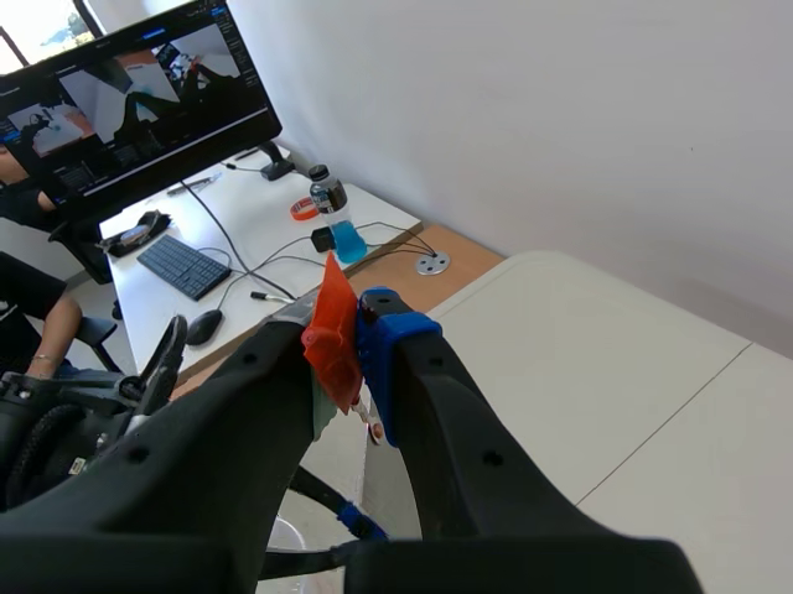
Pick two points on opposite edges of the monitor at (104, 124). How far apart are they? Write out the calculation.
Actual size ~ 59.8 cm
Edge pixels: (18, 162), (251, 60)
Size in pixels = sqrt((251 - 18)**2 + (162 - 60)**2) = 254 px
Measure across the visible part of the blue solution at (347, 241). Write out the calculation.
Actual size ~ 9.6 cm
Edge pixels: (338, 222), (357, 260)
Size in pixels = sqrt((357 - 338)**2 + (260 - 222)**2) = 42 px
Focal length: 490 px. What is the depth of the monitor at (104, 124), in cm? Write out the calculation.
Distance = focal length * actual size / size in pixels = 490 * 59.8 / 254 = 115.4 cm
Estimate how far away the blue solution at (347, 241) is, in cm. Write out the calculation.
Distance = focal length * actual size / size in pixels = 490 * 9.6 / 42 = 112.0 cm
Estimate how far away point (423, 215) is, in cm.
116.3
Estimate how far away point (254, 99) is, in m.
1.286
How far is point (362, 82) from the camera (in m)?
1.057
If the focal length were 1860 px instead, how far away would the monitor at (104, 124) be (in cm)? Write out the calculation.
Distance = focal length * actual size / size in pixels = 1860 * 59.8 / 254 = 437.9 cm
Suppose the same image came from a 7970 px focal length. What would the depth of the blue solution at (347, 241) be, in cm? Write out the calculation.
Distance = focal length * actual size / size in pixels = 7970 * 9.6 / 42 = 1821.7 cm
